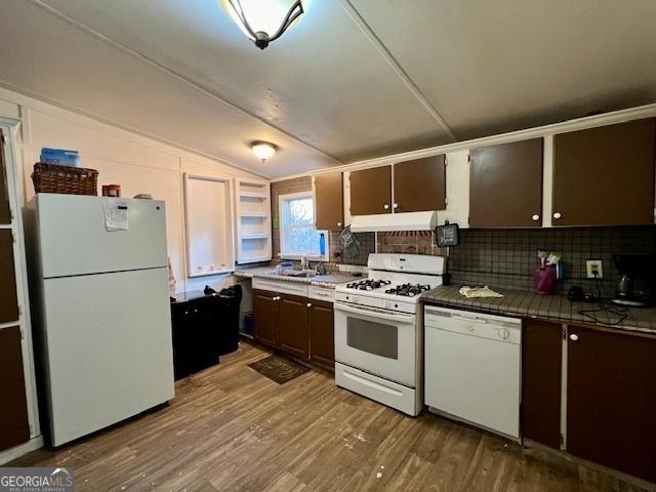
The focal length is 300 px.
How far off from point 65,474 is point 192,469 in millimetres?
755

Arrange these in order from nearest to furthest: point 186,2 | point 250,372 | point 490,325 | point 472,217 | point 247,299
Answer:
point 186,2, point 490,325, point 472,217, point 250,372, point 247,299

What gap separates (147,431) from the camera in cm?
215

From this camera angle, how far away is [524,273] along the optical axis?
2.36 metres

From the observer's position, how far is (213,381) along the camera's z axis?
283cm

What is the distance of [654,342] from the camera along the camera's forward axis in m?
1.50

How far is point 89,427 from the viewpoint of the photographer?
2045 millimetres

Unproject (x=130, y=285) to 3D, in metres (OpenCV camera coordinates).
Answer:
(-1.49, 0.30, 2.23)

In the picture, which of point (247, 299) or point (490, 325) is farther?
point (247, 299)

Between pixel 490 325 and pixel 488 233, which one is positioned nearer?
pixel 490 325

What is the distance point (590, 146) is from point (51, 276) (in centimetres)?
349

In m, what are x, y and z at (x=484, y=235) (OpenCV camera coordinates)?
(1.34, -0.09, 2.54)

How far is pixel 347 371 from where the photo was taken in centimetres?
264

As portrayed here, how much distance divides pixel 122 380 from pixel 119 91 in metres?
2.23

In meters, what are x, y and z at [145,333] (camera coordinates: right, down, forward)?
(-1.43, 0.69, 2.32)

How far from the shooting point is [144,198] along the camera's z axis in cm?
232

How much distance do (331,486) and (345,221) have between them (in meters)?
2.17

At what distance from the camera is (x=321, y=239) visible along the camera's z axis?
3723mm

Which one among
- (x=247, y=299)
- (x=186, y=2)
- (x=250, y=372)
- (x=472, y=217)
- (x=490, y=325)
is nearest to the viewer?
(x=186, y=2)

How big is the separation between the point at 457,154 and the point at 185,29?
202 centimetres

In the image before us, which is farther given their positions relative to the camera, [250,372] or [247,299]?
[247,299]

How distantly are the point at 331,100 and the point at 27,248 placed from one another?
2.48 metres

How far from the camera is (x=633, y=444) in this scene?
158cm
